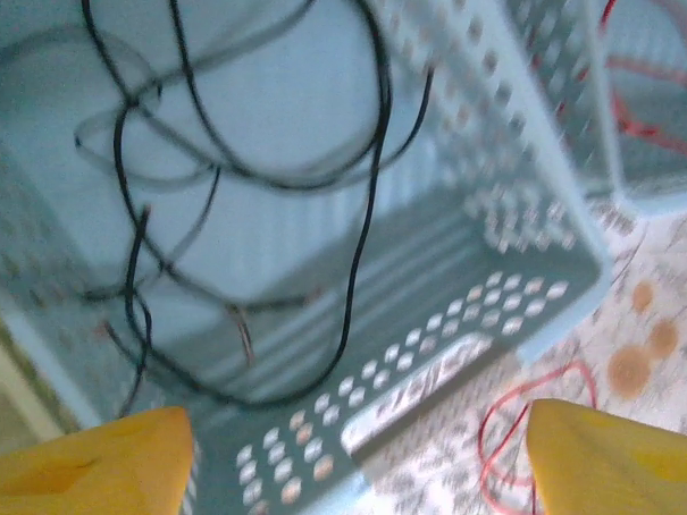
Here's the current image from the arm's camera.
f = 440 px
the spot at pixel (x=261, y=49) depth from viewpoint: 23.1 centimeters.
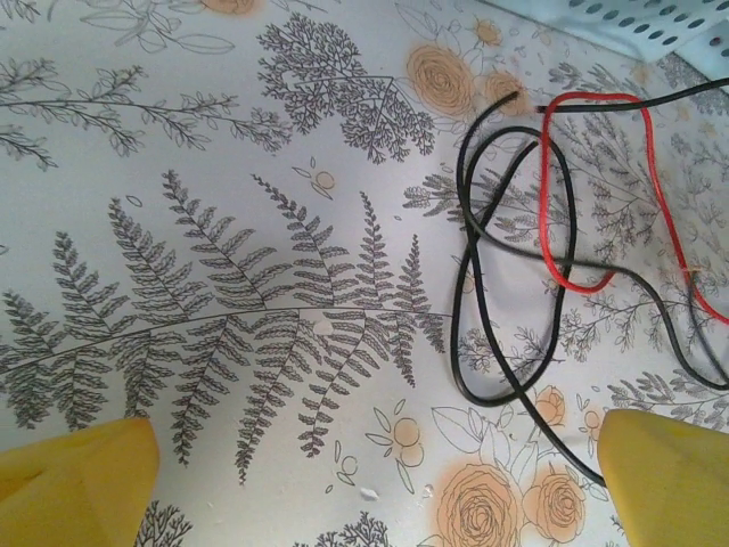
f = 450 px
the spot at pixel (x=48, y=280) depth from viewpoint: 12.5 centimeters.
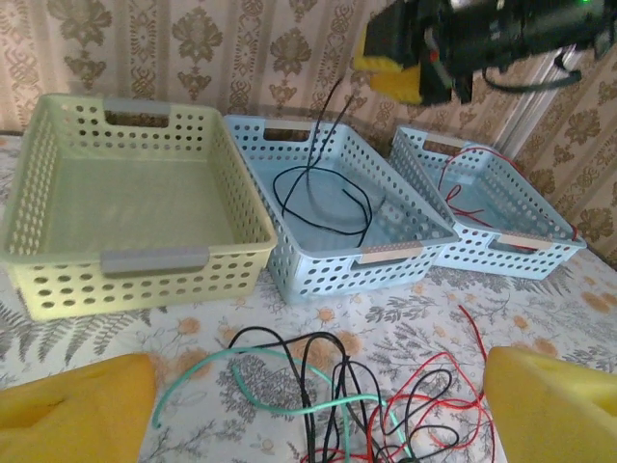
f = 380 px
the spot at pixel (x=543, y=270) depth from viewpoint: 53.8 centimeters.
